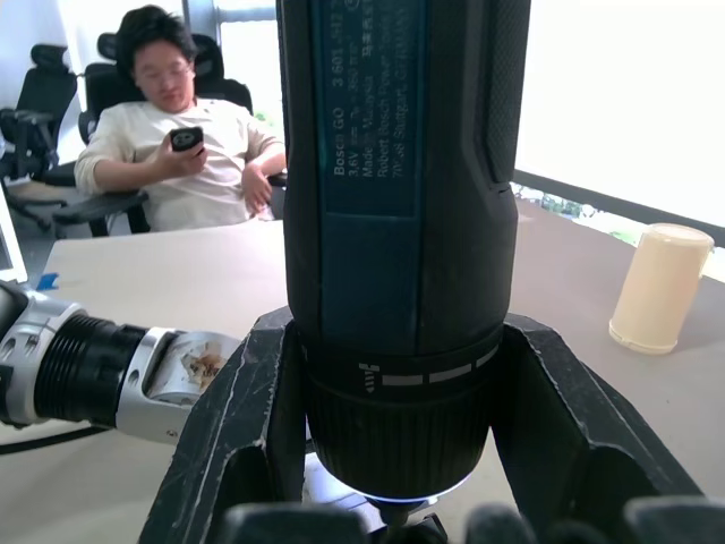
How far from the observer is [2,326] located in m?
0.217

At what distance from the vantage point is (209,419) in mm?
61

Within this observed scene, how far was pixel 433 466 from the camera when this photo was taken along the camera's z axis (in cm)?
8.0

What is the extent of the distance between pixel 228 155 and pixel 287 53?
4.683 ft

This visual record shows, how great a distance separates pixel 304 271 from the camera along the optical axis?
0.226ft

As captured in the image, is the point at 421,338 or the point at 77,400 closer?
the point at 421,338

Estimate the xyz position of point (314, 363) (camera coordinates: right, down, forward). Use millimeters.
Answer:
(-9, 16, 76)

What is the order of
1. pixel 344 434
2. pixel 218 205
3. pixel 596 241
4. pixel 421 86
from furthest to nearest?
pixel 218 205
pixel 596 241
pixel 344 434
pixel 421 86

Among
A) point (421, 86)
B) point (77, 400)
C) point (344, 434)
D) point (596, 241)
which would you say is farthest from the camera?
point (596, 241)

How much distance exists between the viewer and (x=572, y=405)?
6.1cm

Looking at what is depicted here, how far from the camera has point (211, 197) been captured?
1.290 meters

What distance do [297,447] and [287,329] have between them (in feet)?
0.065

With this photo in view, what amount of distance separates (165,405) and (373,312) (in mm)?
196

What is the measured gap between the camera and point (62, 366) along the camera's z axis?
0.710 feet

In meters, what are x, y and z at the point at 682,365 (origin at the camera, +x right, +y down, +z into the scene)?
(0.299, 0.092, 0.420)

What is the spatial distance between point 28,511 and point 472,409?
0.946 feet

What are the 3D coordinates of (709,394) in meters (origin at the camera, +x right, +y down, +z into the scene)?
(0.294, 0.108, 0.380)

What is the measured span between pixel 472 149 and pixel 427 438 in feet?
0.156

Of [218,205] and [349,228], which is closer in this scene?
[349,228]

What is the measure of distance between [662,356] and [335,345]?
0.470m

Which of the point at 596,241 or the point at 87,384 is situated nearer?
the point at 87,384

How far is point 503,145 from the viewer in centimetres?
6.4

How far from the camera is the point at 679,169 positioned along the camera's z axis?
758mm
